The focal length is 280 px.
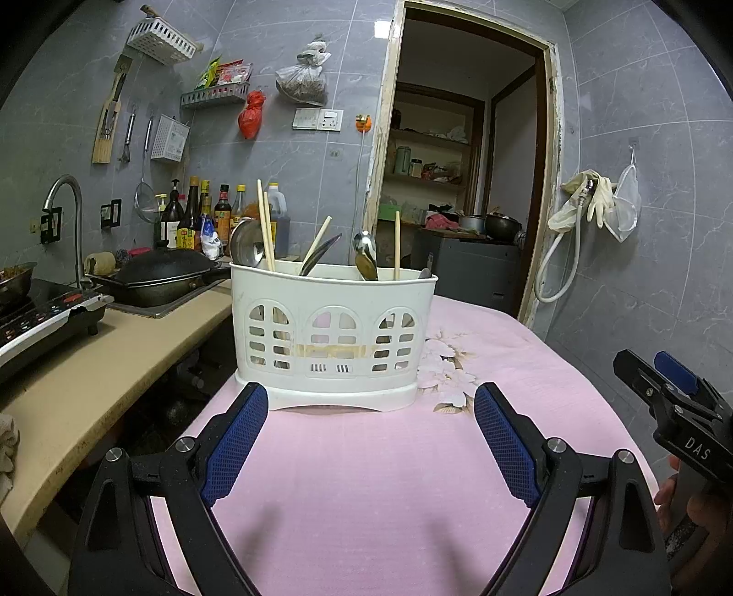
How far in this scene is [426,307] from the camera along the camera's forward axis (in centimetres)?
24.8

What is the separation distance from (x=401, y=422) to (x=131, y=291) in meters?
0.56

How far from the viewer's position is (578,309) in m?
0.86

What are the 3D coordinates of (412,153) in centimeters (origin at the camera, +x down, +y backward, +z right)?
(-126.8, -202.8, 36.7)

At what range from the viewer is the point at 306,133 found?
2.714 ft

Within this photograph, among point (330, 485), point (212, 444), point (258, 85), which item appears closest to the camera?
point (212, 444)

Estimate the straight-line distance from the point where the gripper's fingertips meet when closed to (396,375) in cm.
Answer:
13.0

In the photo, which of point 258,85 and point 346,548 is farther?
point 258,85

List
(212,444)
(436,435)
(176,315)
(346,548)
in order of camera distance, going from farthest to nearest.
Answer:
(176,315) → (436,435) → (346,548) → (212,444)

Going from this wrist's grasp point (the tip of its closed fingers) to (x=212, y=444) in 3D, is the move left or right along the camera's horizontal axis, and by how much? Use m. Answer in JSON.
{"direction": "left", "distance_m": 0.046}

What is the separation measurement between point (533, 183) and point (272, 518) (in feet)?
4.41

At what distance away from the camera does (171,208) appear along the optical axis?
0.71m

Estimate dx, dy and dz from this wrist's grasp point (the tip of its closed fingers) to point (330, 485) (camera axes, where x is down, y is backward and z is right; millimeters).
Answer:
(87, -36, -25)

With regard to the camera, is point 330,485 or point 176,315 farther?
point 176,315

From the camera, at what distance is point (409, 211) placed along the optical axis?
7.053 ft

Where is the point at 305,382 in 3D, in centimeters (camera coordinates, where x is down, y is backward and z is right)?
(6.3, -23.4, -5.4)

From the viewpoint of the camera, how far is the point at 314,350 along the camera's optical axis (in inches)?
8.88

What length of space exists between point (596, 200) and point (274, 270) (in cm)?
99.9

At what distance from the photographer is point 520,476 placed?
0.208 ft

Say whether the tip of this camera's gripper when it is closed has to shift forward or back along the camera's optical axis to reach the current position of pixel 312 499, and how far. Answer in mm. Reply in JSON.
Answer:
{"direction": "forward", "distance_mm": 21}

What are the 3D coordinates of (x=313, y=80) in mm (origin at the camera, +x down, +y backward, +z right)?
(-757, -687, -180)

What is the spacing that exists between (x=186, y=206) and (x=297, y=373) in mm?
887

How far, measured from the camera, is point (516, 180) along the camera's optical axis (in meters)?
1.42

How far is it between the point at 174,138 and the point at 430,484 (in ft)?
3.60

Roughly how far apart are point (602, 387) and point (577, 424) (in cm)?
70.7

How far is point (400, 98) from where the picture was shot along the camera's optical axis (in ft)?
6.07

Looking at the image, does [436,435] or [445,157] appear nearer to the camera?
[436,435]
